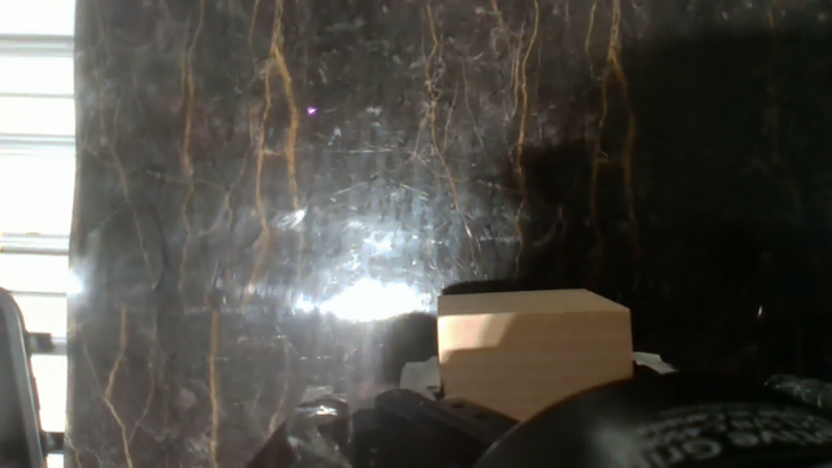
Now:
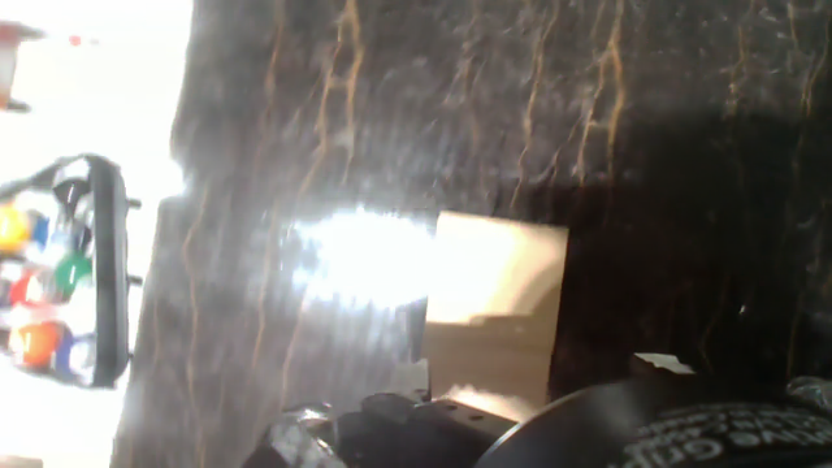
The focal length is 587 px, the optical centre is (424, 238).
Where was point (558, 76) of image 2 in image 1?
[549, 104]
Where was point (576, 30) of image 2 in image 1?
[565, 45]
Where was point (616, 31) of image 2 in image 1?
[616, 37]
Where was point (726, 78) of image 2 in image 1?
[762, 81]
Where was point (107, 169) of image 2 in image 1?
out of view
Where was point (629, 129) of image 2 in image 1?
[649, 161]
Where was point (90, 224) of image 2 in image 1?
out of view
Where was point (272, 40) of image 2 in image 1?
[182, 109]
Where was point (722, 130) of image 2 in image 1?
[766, 147]
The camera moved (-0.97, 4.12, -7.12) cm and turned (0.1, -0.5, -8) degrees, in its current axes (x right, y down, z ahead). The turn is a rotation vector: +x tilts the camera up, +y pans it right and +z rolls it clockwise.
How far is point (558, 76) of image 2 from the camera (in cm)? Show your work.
Same point in image 1: (549, 104)
Lens distortion: small
Without the rotation = (549, 104) rotated by (-0.1, 0.5, 8) degrees = (572, 124)
Shift in y = 124 - 76 = 48 px
Pixels from centre = 124 - 238 = -114 px
Depth = (focal length * move down - pixels from centre * move ahead) / shift = (587 * 4.12 - (-114) * (-7.12)) / 48 = (2418.44 - 811.68) / 48 = 1606.76 / 48 = 33.5 cm
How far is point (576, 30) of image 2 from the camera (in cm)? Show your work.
Same point in image 1: (565, 45)
Lens distortion: small
Without the rotation = (565, 45) rotated by (-0.1, 0.5, 8) degrees = (596, 68)
Shift in y = 68 - 30 = 38 px
Pixels from centre = 68 - 238 = -170 px
Depth = (focal length * move down - pixels from centre * move ahead) / shift = (587 * 4.12 - (-170) * (-7.12)) / 38 = (2418.44 - 1210.4) / 38 = 1208.04 / 38 = 31.8 cm
